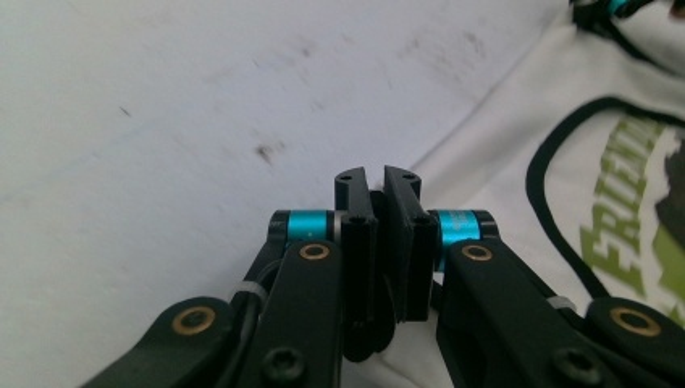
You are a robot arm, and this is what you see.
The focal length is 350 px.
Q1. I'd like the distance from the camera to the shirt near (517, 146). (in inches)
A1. 7.4 inches

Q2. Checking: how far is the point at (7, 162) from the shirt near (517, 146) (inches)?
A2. 8.7 inches

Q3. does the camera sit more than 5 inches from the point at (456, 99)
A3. Yep

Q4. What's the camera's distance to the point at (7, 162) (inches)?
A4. 4.7 inches

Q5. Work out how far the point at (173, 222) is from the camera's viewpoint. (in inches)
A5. 4.8 inches

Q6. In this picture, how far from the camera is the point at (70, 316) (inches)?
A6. 3.9 inches

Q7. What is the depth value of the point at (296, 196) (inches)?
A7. 5.5 inches

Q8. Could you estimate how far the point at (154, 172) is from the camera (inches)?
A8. 5.1 inches

